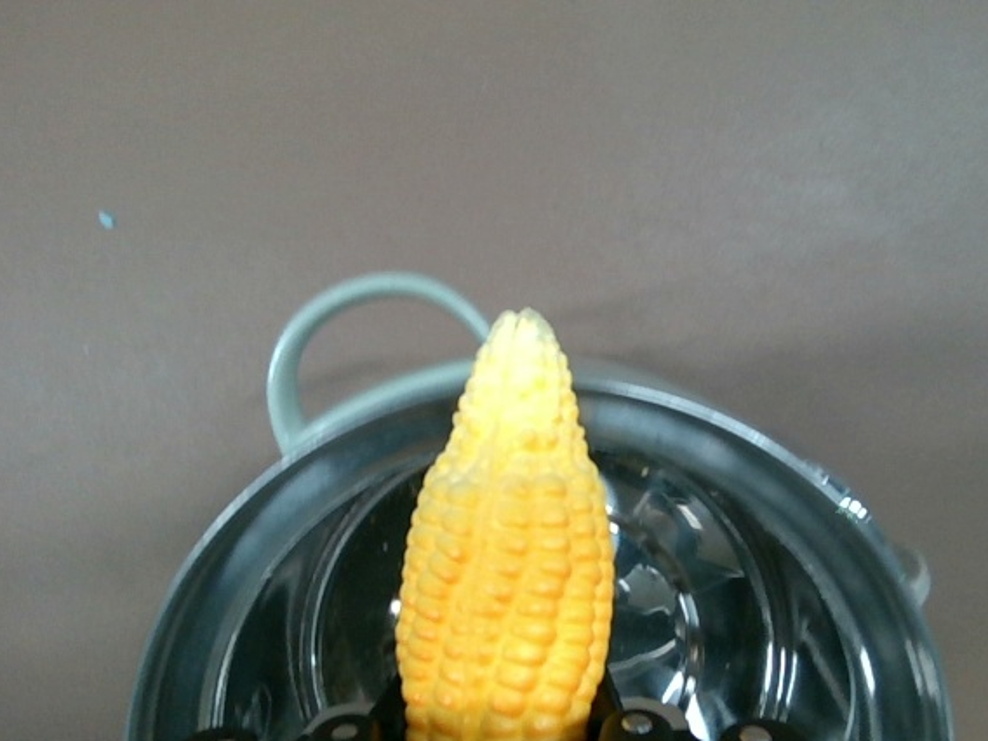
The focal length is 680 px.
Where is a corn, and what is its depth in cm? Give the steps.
Position in the image: (505, 616)
Edges: (403, 569), (612, 579)
Apparent size = sqrt((612 - 403)^2 + (579 - 569)^2) = 209 px
True size ≈ 3.7 cm
Distance from the camera = focal length * true size / apparent size = 680 * 3.7 / 209 = 12.0 cm
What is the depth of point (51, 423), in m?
0.31
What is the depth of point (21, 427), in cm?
30.6
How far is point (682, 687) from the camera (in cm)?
22.2
